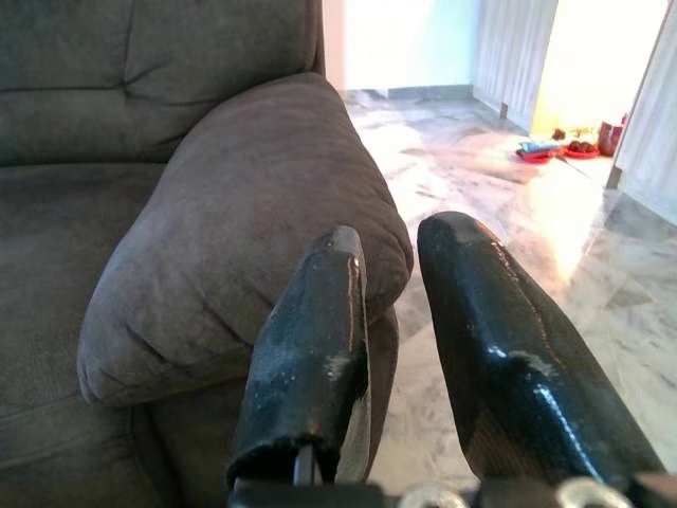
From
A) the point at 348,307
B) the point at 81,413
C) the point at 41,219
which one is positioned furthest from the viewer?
the point at 41,219

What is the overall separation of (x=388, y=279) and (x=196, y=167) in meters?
0.247

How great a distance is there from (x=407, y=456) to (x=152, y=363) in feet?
1.978

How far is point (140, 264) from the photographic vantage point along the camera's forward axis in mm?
311

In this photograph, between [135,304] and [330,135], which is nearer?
[135,304]

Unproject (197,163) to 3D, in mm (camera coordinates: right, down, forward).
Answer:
(-147, -86, 451)

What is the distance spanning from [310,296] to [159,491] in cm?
44.2

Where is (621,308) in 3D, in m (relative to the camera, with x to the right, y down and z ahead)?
(0.710, 0.160, 1.041)

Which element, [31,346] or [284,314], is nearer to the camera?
[284,314]

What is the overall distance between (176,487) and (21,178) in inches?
22.50

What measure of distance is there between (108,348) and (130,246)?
0.083m

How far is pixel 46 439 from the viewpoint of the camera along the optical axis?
35.0cm

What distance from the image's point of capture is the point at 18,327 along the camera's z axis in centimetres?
39.2

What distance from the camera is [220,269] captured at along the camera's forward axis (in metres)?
0.283

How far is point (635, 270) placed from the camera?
1175mm

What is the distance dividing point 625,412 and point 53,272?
51.1 centimetres

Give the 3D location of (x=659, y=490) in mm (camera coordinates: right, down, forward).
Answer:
(41, 31, 53)

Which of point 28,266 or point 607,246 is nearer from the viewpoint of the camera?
point 28,266

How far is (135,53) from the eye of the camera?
72.6cm

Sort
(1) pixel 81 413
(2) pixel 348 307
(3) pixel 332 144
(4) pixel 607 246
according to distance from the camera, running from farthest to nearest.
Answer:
1. (4) pixel 607 246
2. (3) pixel 332 144
3. (1) pixel 81 413
4. (2) pixel 348 307

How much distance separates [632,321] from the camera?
3.281 feet

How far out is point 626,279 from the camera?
1.139 meters

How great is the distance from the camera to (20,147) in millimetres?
769
